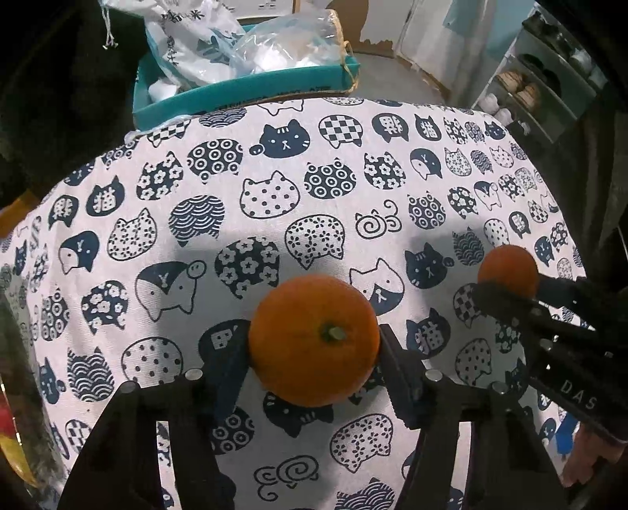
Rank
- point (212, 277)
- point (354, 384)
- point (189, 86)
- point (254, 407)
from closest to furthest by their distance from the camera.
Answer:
point (354, 384)
point (254, 407)
point (212, 277)
point (189, 86)

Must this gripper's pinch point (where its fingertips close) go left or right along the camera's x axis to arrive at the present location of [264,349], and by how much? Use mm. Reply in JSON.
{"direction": "left", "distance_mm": 19}

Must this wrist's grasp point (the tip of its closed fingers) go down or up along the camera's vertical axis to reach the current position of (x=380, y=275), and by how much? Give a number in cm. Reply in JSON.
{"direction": "up", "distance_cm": 2.7}

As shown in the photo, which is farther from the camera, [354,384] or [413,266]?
[413,266]

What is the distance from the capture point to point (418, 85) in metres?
1.033

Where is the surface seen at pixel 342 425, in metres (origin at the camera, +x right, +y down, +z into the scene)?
(0.018, 0.097, 0.121)

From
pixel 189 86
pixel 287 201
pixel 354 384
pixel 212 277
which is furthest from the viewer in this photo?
pixel 189 86

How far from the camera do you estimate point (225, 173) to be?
0.158m

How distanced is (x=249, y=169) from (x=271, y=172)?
1.7cm

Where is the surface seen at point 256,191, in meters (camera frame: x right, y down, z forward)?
(-0.039, -0.052, 0.162)

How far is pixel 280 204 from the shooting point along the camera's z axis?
16.3cm

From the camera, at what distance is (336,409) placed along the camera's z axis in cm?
12.5

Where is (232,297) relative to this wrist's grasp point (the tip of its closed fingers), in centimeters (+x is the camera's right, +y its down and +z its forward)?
(-4.7, -1.5, 0.8)

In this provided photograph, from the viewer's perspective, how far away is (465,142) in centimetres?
22.0

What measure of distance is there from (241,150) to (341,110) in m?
0.098

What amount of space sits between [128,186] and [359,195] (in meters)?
0.181

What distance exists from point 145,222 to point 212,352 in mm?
99

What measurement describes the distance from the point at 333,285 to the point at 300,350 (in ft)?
0.106

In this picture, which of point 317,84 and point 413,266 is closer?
point 413,266

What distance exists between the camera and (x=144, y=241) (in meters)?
0.133

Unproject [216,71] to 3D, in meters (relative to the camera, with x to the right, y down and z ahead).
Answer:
(-0.147, -0.297, 0.259)

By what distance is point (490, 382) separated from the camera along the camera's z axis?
13.8 centimetres

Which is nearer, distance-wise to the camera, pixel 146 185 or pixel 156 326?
pixel 156 326

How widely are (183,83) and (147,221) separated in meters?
0.304

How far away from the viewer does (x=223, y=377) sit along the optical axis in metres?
0.074

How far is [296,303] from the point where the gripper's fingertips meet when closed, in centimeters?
4.0

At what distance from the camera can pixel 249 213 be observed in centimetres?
15.7
